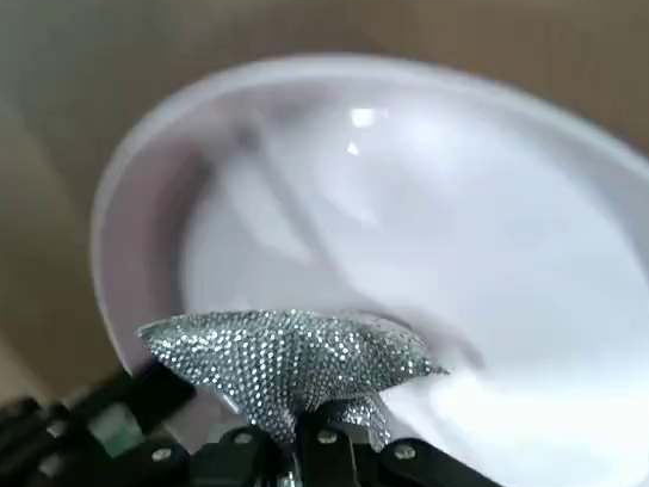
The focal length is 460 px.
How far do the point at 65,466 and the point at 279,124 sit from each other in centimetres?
13.2

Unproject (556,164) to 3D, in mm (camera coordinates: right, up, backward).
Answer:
(50, 17, -98)

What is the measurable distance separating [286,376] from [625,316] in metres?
0.083

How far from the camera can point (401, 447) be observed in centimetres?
10.4

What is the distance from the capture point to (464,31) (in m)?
0.092

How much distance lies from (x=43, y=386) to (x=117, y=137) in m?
0.195

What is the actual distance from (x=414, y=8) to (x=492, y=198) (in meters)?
0.046

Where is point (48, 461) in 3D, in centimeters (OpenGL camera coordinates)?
(-9.1, -7.2, -15.3)

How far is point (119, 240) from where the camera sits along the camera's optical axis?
0.548ft

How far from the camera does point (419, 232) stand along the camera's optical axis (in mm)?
120

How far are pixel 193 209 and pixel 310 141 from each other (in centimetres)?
5.1

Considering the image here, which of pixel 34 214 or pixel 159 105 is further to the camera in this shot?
pixel 34 214

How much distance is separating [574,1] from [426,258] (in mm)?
66

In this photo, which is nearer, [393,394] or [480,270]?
[480,270]

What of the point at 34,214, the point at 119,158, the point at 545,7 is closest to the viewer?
the point at 545,7

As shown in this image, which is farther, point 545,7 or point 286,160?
point 286,160

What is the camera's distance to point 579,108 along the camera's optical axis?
9.0 cm

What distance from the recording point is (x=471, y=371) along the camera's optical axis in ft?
0.447

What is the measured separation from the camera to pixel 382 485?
101 millimetres

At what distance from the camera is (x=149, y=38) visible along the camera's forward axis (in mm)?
124

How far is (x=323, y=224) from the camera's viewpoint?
0.132 metres

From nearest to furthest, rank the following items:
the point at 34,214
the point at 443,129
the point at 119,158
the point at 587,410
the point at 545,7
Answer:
the point at 545,7, the point at 443,129, the point at 587,410, the point at 119,158, the point at 34,214

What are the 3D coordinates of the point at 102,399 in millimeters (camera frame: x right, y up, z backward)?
(-82, -58, -171)
